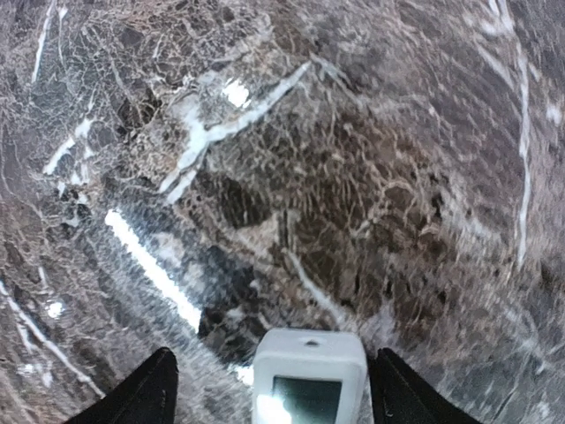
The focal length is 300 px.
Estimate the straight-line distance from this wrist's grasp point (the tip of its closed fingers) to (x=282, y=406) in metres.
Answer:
0.014

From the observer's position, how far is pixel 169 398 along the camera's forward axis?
0.279 ft

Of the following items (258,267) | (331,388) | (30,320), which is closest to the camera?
(331,388)

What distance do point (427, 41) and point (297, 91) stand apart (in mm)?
52

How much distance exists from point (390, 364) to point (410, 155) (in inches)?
2.63

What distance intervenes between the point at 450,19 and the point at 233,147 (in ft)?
0.314

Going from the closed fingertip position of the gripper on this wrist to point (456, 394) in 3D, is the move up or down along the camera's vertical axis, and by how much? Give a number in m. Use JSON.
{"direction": "down", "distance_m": 0.022}

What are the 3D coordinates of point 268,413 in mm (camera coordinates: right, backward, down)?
(-2, -85, 66)

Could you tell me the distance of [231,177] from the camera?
10.1cm

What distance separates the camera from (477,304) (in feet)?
0.294

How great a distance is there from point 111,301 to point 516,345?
17.1 cm

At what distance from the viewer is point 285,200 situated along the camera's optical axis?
99 mm

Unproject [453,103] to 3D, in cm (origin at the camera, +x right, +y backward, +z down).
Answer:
(6.2, -8.7, -3.7)

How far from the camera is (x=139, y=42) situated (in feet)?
0.343

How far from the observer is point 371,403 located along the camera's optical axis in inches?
3.88

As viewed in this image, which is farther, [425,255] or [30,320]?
[30,320]

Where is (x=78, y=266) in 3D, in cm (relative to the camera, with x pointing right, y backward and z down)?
(-8.9, -11.6, 2.4)

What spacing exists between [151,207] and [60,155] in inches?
2.32

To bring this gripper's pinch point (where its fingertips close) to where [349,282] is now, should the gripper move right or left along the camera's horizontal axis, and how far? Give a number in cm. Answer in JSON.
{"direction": "right", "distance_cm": 2.5}

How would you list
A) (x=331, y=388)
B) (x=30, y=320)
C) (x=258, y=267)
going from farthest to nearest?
(x=30, y=320) → (x=258, y=267) → (x=331, y=388)

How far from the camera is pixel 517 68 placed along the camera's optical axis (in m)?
0.081

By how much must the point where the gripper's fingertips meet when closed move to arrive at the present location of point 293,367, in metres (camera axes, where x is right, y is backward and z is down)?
(0.005, 0.011, -0.006)

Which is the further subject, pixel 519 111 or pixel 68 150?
pixel 68 150

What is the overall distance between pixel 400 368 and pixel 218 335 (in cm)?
6.6

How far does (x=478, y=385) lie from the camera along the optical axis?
0.091 metres

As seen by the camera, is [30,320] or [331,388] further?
[30,320]

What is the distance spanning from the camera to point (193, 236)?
105mm
